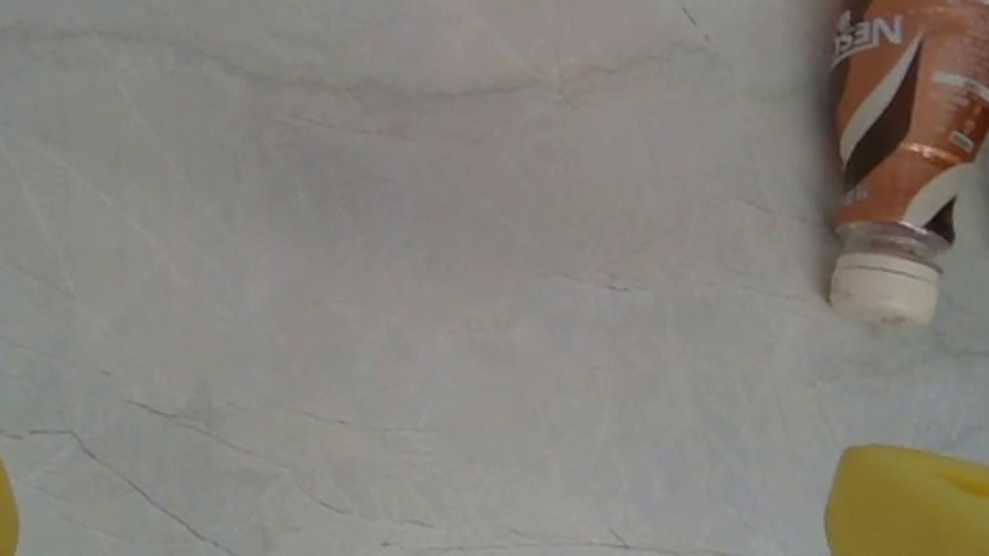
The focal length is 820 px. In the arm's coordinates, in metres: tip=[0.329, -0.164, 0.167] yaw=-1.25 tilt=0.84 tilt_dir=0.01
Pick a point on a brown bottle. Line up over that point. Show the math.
Brown bottle: at (923, 81)
Going straight down, the gripper lands at: (251, 479)
Offset right in the picture ≈ 0.219 m
Offset up in the picture ≈ 0.127 m
Picture right, in the arm's axes = (cos(yaw), sin(yaw)) = (cos(-1.25), sin(-1.25)) = (0.315, -0.949)
Picture up, in the arm's axes = (-sin(yaw), cos(yaw)) = (0.949, 0.315)
Move = offset right × picture right + offset up × picture up = 0.219 × (0.315, -0.949) + 0.127 × (0.949, 0.315) = (0.190, -0.168) m
Goal = tip + move = (0.329, -0.164) + (0.190, -0.168) = (0.519, -0.332) m
Distance to move = √(0.190² + (-0.168)²) = 0.254 m
Lined up before moving (within 0.02 m)? 0.254 ≥ 0.02, so no
